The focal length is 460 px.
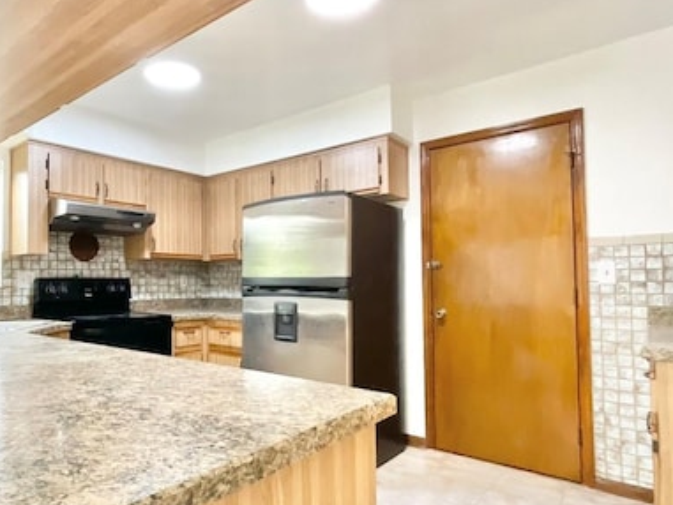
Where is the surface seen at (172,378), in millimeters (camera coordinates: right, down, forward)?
(-353, 269, 923)

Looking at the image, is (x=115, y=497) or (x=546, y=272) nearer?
(x=115, y=497)

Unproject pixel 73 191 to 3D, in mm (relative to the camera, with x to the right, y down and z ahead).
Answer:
(-1862, -429, 2991)

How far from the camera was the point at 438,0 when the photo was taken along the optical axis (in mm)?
2198

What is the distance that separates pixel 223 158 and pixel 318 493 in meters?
3.62

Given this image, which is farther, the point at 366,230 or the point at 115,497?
the point at 366,230

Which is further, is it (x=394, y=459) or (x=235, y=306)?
(x=235, y=306)

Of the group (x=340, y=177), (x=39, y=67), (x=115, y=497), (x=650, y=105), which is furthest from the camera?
(x=340, y=177)

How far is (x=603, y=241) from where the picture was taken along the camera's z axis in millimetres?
2749

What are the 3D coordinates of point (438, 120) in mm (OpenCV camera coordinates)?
(646, -876, 3302)

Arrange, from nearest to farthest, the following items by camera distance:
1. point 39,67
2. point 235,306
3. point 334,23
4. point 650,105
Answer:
1. point 39,67
2. point 334,23
3. point 650,105
4. point 235,306

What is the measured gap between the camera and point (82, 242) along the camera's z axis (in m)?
3.33

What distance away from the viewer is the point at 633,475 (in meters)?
2.60

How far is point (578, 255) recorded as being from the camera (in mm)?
2794

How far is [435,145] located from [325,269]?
1.19 meters

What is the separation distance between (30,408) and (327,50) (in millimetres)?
2360

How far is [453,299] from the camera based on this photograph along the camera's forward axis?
3.16 metres

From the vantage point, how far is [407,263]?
3.34 meters

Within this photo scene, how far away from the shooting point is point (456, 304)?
10.3ft

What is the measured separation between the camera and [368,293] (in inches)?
114

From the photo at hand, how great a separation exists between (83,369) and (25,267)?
2.51m

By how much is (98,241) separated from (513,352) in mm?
3068

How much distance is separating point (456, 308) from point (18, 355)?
8.45 ft
